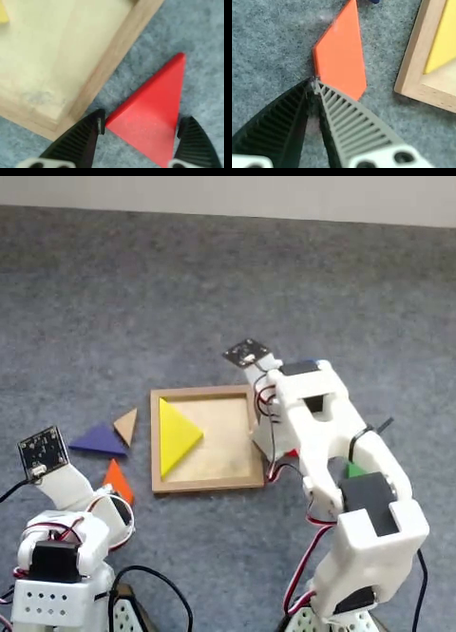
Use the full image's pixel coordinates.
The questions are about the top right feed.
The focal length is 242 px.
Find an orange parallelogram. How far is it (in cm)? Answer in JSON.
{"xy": [340, 52], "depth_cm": 12.1}
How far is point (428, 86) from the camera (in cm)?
13.5
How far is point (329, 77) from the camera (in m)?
0.120
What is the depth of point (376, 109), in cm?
13.7
